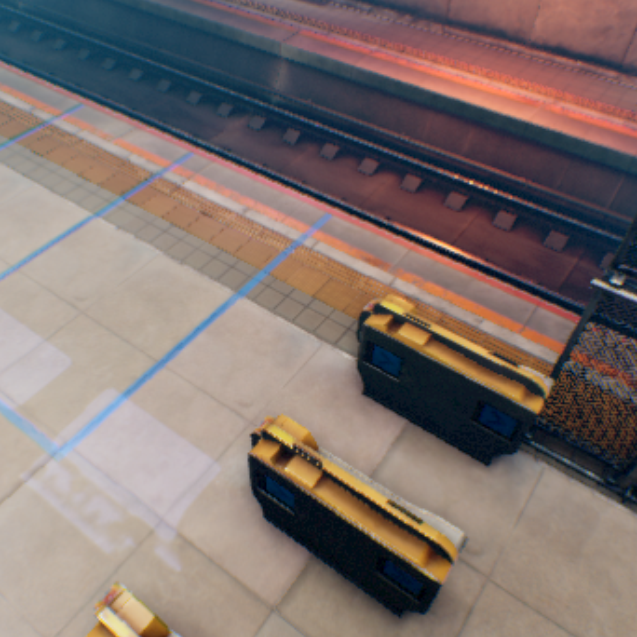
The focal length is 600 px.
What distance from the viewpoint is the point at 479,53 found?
14.0 m

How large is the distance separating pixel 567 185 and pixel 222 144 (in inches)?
286

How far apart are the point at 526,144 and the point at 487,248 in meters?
2.62

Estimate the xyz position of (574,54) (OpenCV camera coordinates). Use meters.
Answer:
(5.49, -5.67, 13.40)

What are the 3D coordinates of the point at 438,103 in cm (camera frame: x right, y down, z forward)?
(248, -449, 1278)

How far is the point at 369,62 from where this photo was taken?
534 inches

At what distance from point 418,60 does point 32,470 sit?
38.3 ft

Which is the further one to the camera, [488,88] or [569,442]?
[488,88]

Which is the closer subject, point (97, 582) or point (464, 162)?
point (97, 582)

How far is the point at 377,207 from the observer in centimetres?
1201

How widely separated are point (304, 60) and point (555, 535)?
11.7 m

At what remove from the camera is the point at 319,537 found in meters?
5.66

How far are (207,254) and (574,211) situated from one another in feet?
24.5

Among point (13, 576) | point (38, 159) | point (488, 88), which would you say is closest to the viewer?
point (13, 576)

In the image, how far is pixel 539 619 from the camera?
5727 mm

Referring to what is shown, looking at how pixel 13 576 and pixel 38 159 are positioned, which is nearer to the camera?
pixel 13 576

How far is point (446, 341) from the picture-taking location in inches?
246

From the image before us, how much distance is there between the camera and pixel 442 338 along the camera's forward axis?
6.26m

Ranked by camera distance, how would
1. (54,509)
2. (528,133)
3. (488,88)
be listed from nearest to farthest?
(54,509) → (528,133) → (488,88)

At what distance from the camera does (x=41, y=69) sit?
15592mm

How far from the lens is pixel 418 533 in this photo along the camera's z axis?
486cm

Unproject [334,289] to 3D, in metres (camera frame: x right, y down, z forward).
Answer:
(0.21, -0.40, 8.64)

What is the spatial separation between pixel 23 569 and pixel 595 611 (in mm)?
5602
